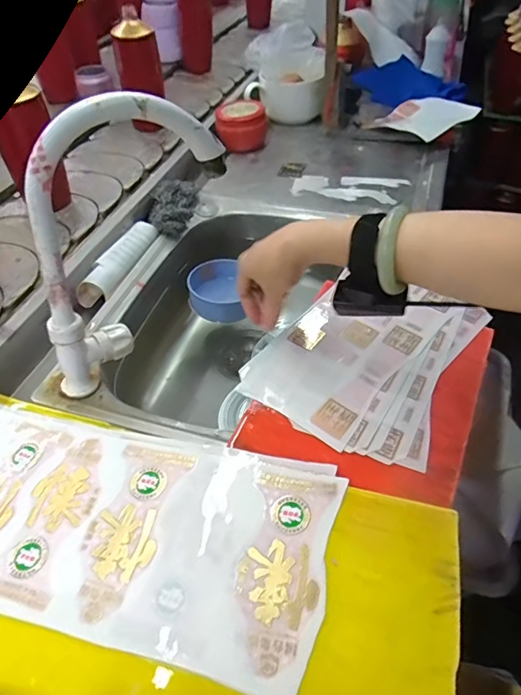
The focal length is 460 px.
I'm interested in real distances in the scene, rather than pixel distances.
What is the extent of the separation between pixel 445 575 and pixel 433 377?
8.40 inches

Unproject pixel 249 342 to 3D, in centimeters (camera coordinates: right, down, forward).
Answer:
(-1.8, -0.9, 72.7)

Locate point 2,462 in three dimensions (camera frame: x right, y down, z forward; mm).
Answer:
(-264, 118, 467)

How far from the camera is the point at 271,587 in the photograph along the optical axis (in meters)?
0.370

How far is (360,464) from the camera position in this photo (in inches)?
17.12

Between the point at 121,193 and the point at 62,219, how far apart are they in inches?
4.19

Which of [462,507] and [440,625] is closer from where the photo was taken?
[440,625]

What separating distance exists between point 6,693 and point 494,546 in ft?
2.577

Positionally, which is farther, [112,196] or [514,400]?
[514,400]

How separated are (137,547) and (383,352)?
331 mm

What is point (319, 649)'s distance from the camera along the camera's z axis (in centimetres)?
34.1

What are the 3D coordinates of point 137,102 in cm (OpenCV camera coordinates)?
(-10.2, -20.2, 37.7)

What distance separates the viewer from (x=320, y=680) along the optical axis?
0.328 meters

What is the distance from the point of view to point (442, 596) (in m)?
0.354

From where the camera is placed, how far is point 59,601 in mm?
375

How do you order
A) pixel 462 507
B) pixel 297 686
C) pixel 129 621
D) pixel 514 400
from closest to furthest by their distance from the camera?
pixel 297 686 → pixel 129 621 → pixel 462 507 → pixel 514 400

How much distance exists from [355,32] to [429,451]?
1.169 m

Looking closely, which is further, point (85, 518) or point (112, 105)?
point (85, 518)

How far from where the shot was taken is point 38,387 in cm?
53.1

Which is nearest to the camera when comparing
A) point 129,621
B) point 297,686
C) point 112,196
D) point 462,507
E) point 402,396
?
point 297,686

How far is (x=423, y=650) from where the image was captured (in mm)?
334

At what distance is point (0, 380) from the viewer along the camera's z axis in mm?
536

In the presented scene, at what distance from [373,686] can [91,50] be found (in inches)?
51.86
